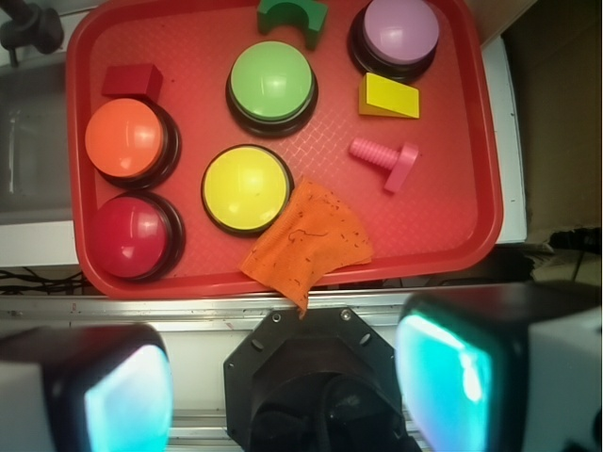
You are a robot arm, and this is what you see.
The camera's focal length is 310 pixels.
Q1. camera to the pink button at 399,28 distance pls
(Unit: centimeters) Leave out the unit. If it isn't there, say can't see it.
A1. 28.6

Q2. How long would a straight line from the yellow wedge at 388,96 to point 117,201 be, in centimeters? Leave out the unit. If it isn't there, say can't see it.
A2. 27.9

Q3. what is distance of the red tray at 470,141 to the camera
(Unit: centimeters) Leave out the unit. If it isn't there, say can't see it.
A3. 31.7

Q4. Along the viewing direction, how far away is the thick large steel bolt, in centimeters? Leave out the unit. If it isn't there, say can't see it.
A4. can't see it

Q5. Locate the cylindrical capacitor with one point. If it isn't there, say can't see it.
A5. can't see it

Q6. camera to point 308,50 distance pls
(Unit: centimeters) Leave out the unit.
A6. 31.9

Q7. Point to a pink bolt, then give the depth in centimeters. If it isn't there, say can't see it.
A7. 386,161, 30.0 cm

